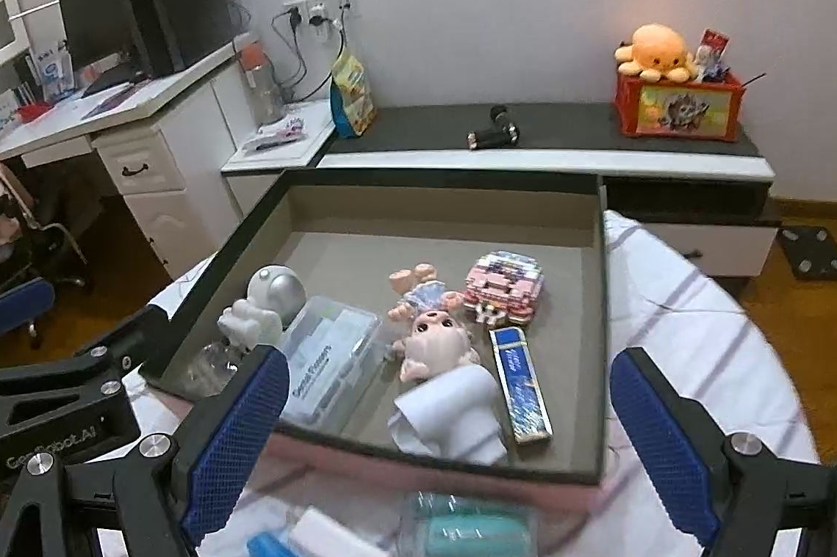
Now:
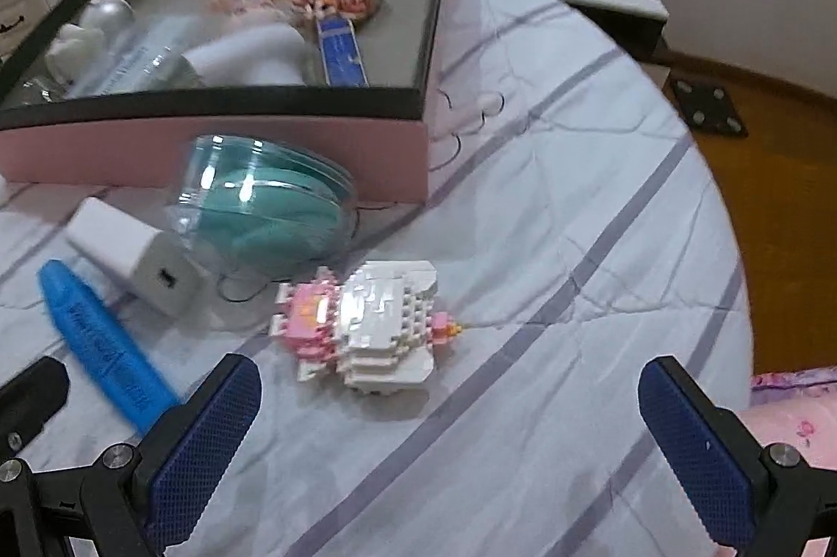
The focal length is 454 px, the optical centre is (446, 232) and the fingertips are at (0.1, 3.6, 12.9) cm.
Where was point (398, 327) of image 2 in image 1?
out of view
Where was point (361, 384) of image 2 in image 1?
out of view
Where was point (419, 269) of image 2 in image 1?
out of view
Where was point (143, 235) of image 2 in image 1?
out of view
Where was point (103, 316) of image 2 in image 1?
out of view
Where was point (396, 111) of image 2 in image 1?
[581, 485]
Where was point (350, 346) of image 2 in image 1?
out of view
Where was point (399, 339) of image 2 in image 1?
out of view
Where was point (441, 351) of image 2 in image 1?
out of view
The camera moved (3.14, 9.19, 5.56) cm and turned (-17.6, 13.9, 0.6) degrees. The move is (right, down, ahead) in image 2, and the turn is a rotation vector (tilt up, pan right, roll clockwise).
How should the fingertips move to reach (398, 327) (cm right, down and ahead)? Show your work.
Same point in image 1: out of view, so can't triangulate
Estimated depth ≈ 13.0 cm
Right of the camera = (x − centre x) × depth / focal length = (398 − 446) × 13.0 / 454 = -1.4 cm
Down from the camera = (y − centre y) × depth / focal length = (327 − 232) × 13.0 / 454 = 2.7 cm
Offset = (right, down, depth) − fingertips = (-1.4, 2.7, 13.0) − (0.1, 3.6, 12.9) = (-1.5, -0.9, 0.1) cm
Between the fingers? yes
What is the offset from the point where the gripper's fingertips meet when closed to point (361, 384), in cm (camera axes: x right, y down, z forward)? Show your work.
Same point in image 1: out of view, so can't triangulate
Estimated depth ≈ 13.3 cm
Right of the camera ≈ -2.6 cm
Down from the camera ≈ 4.7 cm
Offset = (right, down, depth) − fingertips = (-2.6, 4.7, 13.3) − (0.1, 3.6, 12.9) = (-2.7, 1.1, 0.4) cm
Between the fingers? maybe
